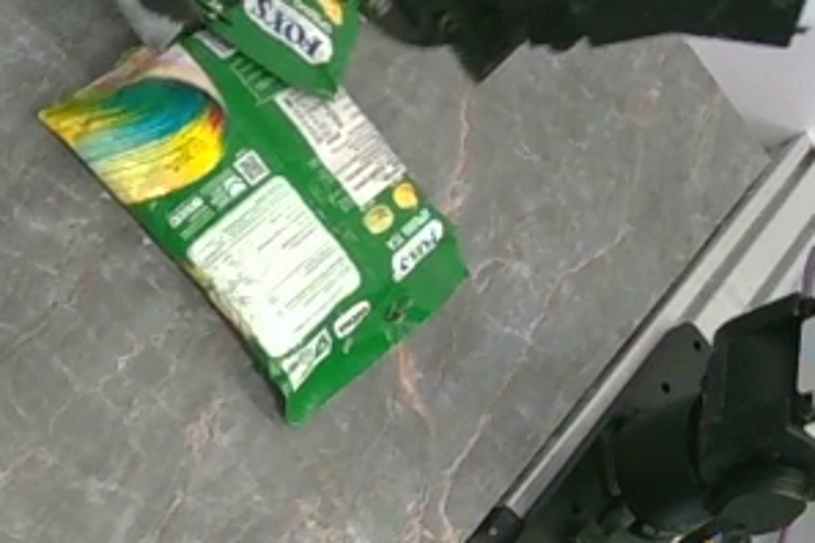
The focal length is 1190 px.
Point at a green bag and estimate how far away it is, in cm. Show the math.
Pixel: (251, 165)
Edges: (147, 49), (391, 346)
Size in the image = sqrt((391 - 147)^2 + (346 - 49)^2) = 384 px
True size: about 16.1 cm
Distance from the camera = focal length * true size / size in the image = 1190 * 16.1 / 384 = 49.9 cm
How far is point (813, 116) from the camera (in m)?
0.777
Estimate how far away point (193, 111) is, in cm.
48.6
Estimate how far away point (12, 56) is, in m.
0.475
